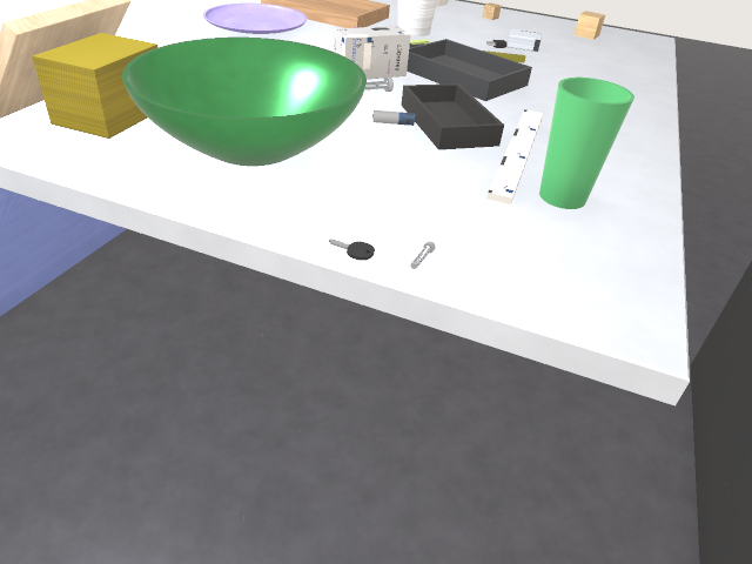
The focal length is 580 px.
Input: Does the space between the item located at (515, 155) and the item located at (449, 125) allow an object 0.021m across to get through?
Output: Nope.
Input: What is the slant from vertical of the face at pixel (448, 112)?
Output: 90°.
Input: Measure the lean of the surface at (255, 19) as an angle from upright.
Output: 89°.
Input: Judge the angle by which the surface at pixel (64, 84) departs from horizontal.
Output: 90°.
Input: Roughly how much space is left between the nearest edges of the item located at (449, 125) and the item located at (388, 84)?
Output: 0.041m.
